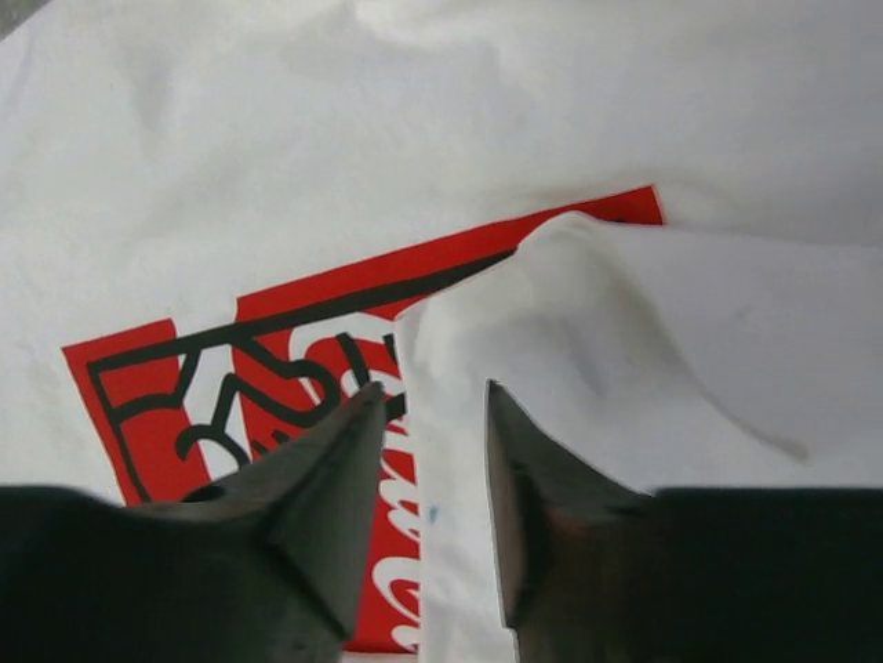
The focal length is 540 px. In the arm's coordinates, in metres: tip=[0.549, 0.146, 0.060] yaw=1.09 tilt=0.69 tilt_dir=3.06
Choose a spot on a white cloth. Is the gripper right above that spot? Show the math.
White cloth: pixel (687, 358)
Spot straight below the gripper: (473, 355)
Error right in the image ≈ 0.068 m
Error up in the image ≈ 0.004 m
Image right, in the arm's axes = (cos(yaw), sin(yaw)) = (cos(1.09), sin(1.09)) = (0.462, 0.887)
Image up, in the arm's axes = (-sin(yaw), cos(yaw)) = (-0.887, 0.462)
Move = error right × image right + error up × image up = 0.068 × (0.462, 0.887) + 0.004 × (-0.887, 0.462) = (0.028, 0.062) m
Target = tip + move = (0.549, 0.146) + (0.028, 0.062) = (0.577, 0.208) m
Distance to move = √(0.028² + 0.062²) = 0.068 m
Lined up (within 0.02 m)? 0.068 ≥ 0.02, so no
